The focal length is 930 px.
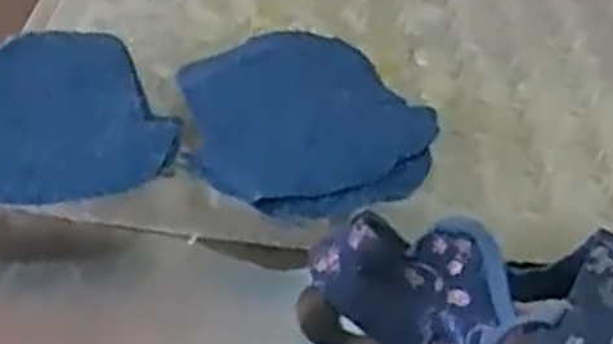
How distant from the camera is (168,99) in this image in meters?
0.575

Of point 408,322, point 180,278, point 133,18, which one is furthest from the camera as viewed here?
point 133,18

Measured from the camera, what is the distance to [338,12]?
0.696 metres

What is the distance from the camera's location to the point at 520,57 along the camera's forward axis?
67.0 centimetres

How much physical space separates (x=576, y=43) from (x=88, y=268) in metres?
0.396

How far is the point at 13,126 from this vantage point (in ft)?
1.663

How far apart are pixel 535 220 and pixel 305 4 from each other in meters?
0.266

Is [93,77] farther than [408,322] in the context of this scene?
Yes

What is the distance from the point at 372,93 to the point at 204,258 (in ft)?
0.499

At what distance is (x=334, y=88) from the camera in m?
0.573

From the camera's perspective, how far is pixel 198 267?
50.5 centimetres

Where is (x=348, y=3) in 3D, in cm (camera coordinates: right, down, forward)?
(3.1, -12.7, 70.7)

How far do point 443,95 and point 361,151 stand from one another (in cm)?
13.0

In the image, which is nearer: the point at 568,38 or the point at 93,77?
the point at 93,77

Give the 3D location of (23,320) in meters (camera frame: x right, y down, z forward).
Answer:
(-0.144, 0.075, 0.468)

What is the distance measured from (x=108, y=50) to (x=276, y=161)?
0.158 m

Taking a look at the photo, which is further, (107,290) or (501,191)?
(501,191)

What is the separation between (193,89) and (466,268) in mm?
215

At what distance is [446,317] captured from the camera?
450mm

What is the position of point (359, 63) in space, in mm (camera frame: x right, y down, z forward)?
(35, -71, 621)

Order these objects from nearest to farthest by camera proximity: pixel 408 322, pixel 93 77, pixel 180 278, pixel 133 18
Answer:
pixel 408 322
pixel 180 278
pixel 93 77
pixel 133 18

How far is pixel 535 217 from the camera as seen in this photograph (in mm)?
534

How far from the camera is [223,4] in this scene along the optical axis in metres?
0.686
